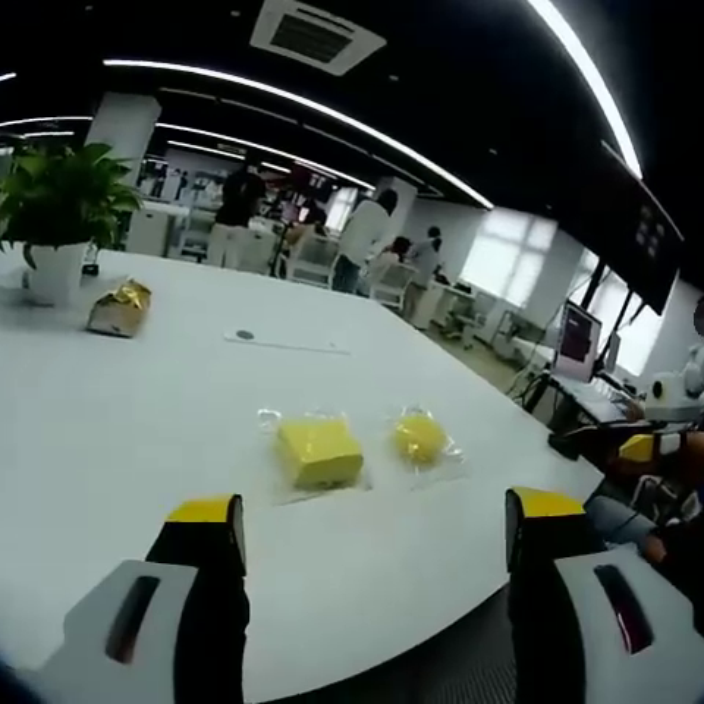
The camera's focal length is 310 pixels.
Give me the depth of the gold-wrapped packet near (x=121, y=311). 39 cm.
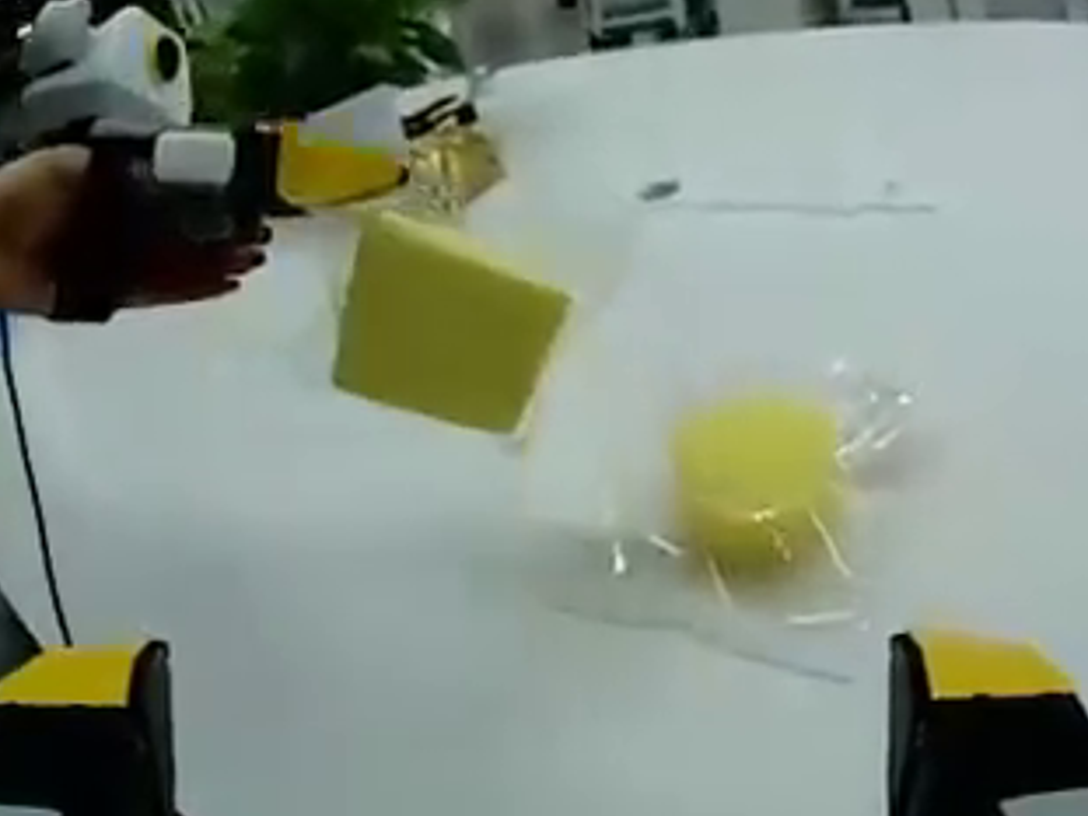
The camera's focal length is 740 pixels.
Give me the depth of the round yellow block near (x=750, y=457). 31 cm.
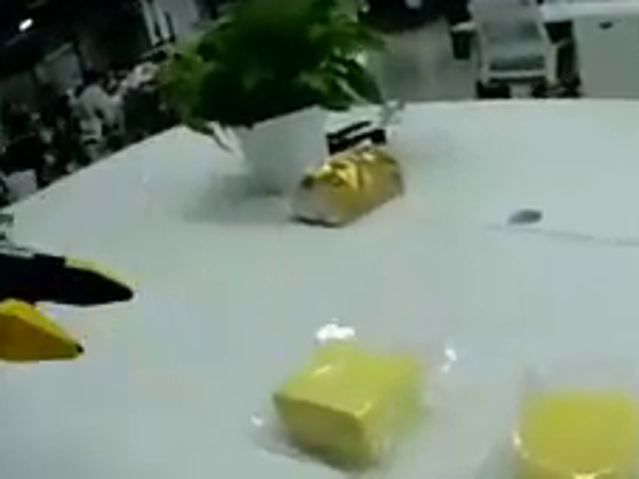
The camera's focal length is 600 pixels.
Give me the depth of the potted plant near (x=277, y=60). 86 cm.
